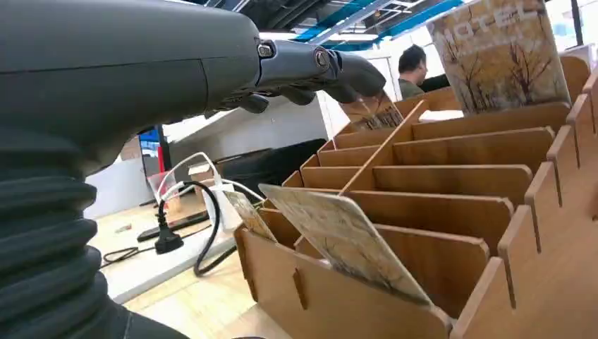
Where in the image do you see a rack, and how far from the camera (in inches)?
x=451, y=212, 5.3 inches
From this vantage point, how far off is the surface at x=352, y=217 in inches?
3.3
